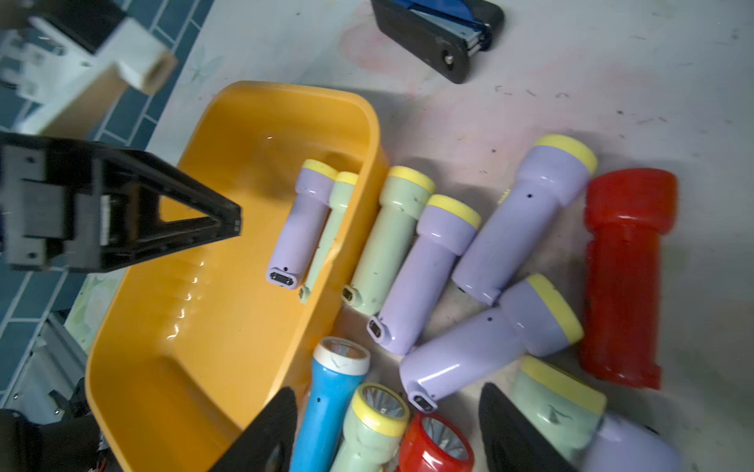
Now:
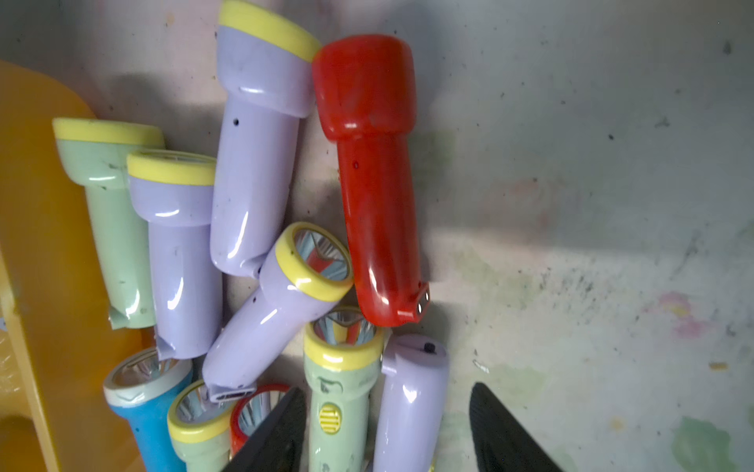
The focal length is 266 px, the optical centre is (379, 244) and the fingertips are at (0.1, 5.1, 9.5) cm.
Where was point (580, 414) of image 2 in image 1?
out of view
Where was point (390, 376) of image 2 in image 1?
[609, 441]
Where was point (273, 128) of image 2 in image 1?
[549, 206]
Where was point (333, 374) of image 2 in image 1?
[567, 407]
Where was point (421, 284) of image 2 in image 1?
[654, 361]
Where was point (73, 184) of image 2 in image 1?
[377, 204]
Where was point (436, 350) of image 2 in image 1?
[660, 436]
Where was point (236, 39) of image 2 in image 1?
[556, 153]
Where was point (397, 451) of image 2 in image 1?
out of view
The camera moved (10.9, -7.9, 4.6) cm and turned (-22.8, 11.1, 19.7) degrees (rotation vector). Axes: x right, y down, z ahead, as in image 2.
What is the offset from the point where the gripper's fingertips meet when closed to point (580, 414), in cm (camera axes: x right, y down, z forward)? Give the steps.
In image 1: out of view, so can't triangulate
Estimated depth ≈ 16.3 cm
Right of the camera ≈ 12.3 cm
Down from the camera ≈ 9.7 cm
Offset = (right, down, depth) - fingertips = (12.3, 9.7, 16.3) - (0.1, 5.1, 9.5) = (12.2, 4.6, 6.8) cm
Is that point where the fingertips would close? no
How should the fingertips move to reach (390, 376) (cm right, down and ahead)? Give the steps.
In image 1: (609, 441)
Lens distortion: small
Without the rotation = (609, 441) rotated by (22.8, -11.1, -19.7) degrees = (534, 240)
Parallax in x = 534 - 390 = 144 px
Pixels from centre = 534 - 379 = 155 px
Depth = (focal length · move right - pixels from centre · move ahead) / parallax = (266 · 10.9 - 155 · 4.6) / 144 = (2899.4 - 713) / 144 = 2186.4 / 144 = 15.2 cm
Right of the camera ≈ 0.6 cm
Down from the camera ≈ 7.0 cm
Offset = (right, down, depth) - fingertips = (0.6, 7.0, 15.2) - (0.1, 5.1, 9.5) = (0.5, 1.9, 5.7) cm
Is that point where the fingertips would close? no
